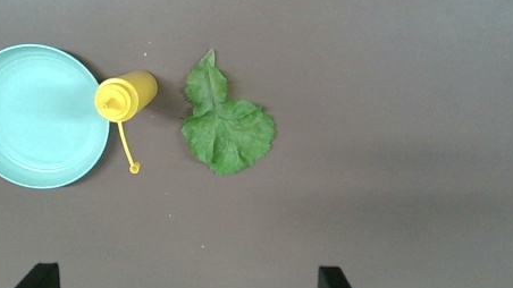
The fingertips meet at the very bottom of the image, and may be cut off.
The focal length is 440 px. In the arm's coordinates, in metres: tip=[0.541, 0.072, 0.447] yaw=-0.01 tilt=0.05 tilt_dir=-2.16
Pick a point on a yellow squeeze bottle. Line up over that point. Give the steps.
Yellow squeeze bottle: pixel (122, 96)
Spot straight below the gripper: (219, 110)
Offset right in the image: about -0.097 m
Offset up in the image: about 0.035 m
Image right, in the arm's axes = (cos(yaw), sin(yaw)) = (cos(-0.01), sin(-0.01)) = (1.000, -0.010)
Image up, in the arm's axes = (-sin(yaw), cos(yaw)) = (0.010, 1.000)
Move = offset right * image right + offset up * image up = -0.097 * (1.000, -0.010) + 0.035 * (0.010, 1.000) = (-0.097, 0.036) m
Target = tip + move = (0.541, 0.072) + (-0.097, 0.036) = (0.444, 0.108) m
Length of the move = sqrt((-0.097)^2 + 0.036^2) = 0.103 m
Lined up to begin with (within 0.02 m)? 0.103 >= 0.02, so no
